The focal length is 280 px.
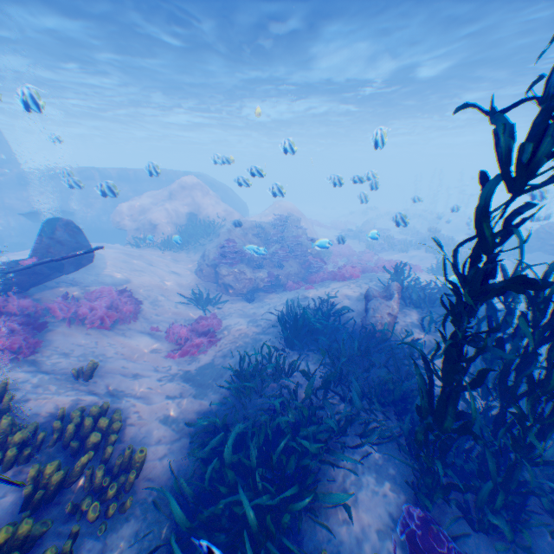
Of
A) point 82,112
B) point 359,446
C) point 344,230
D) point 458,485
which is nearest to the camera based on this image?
point 458,485

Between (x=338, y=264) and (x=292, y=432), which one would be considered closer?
(x=292, y=432)

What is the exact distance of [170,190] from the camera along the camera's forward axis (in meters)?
21.4

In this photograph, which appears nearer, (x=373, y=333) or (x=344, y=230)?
(x=373, y=333)

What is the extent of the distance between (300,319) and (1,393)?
274 inches

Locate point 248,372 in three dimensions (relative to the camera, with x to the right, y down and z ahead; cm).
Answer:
(-81, 274, 794)

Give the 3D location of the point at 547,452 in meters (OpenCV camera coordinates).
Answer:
(5.06, 3.28, 5.18)

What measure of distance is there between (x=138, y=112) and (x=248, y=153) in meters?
46.0

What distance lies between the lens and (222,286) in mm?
14578

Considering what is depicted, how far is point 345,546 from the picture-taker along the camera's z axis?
439 cm

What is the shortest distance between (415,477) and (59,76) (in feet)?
98.1

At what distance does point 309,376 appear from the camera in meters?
6.60

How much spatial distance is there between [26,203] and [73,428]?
22.4m

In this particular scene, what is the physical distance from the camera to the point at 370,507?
15.8ft

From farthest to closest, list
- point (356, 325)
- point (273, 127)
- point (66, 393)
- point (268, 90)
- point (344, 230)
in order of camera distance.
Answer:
1. point (273, 127)
2. point (344, 230)
3. point (268, 90)
4. point (356, 325)
5. point (66, 393)

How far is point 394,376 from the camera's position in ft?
24.7

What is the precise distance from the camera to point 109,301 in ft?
30.9

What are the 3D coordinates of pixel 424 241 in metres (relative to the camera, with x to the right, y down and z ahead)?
(13.12, -3.19, 24.62)

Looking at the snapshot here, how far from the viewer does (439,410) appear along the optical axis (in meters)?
3.92

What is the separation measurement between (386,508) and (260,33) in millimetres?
19082

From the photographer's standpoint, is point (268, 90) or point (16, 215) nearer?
point (16, 215)

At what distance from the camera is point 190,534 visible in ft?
14.6

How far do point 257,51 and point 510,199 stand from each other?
18.3 meters
